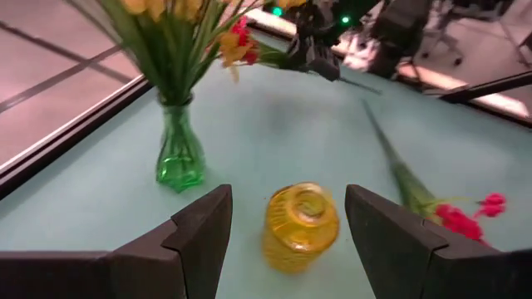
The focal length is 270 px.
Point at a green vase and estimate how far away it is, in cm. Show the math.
Pixel: (181, 157)
Edges: (161, 148), (202, 148)
Span in the image = 202 - 161 = 41 px
True span ≈ 4.7 cm
Depth = focal length * true span / span in the image = 270 * 4.7 / 41 = 31.0 cm
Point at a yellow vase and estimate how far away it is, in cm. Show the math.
Pixel: (302, 227)
Edges: (264, 227), (338, 227)
Span in the image = 338 - 264 = 74 px
True span ≈ 6.8 cm
Depth = focal length * true span / span in the image = 270 * 6.8 / 74 = 24.8 cm
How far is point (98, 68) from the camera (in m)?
1.87
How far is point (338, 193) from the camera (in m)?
0.38
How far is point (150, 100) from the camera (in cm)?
43.3
